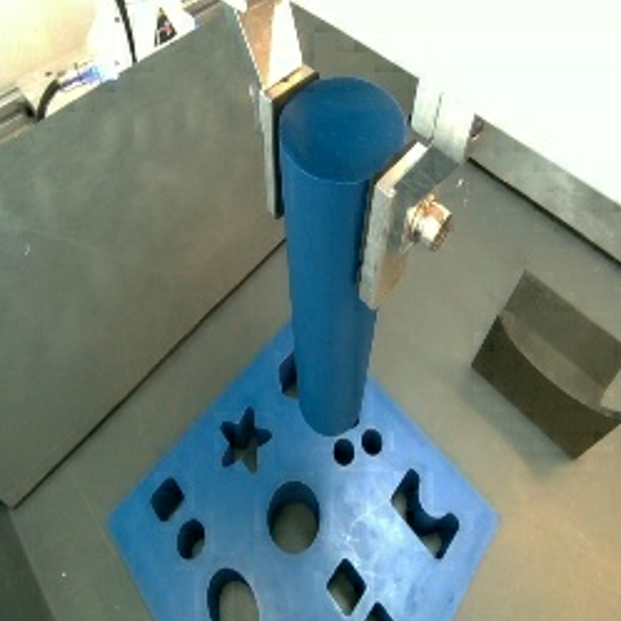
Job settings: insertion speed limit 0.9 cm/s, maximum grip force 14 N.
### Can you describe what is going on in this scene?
A gripper with metal fingers is holding a blue cylinder upright above a flat blue board with holes of various shapes. The board lies on a grey surface, and a dark block with a curved cutout sits off to the right. A grey panel stands on the left.

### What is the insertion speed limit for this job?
0.9 cm/s

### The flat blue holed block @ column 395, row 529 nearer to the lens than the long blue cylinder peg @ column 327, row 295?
No

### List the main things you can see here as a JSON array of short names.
["metal gripper fingers", "blue cylinder", "blue board with holes", "dark block with curved cutout", "grey surface", "grey panel"]

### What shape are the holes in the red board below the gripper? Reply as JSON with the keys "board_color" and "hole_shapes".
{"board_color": "blue, not red", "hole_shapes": ["round", "star", "four-sided", "irregular with a curved edge"]}

